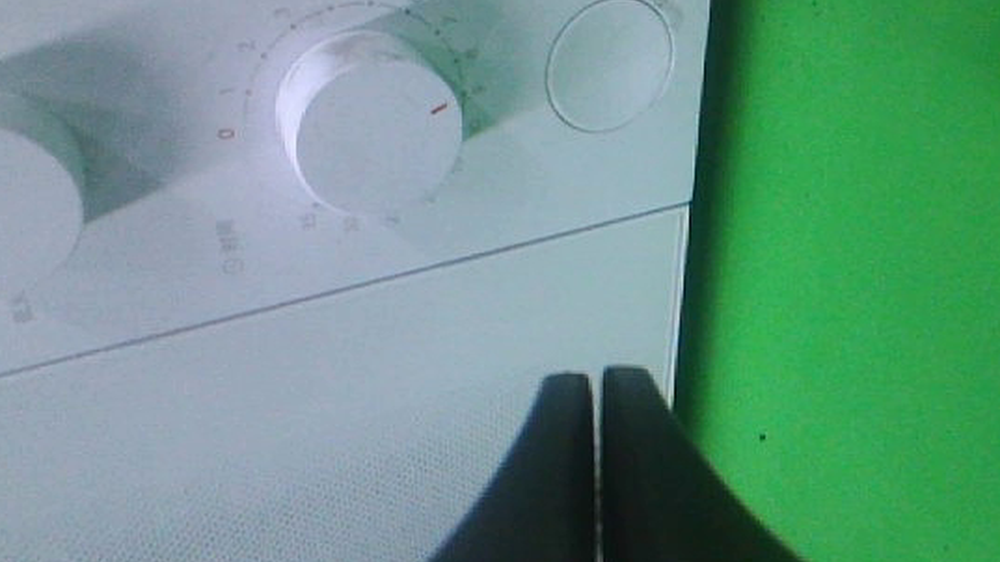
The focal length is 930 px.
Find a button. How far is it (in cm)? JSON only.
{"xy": [611, 64], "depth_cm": 22.6}
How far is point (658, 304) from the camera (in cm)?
27.4
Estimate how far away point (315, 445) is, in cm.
25.2
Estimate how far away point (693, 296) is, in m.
0.288
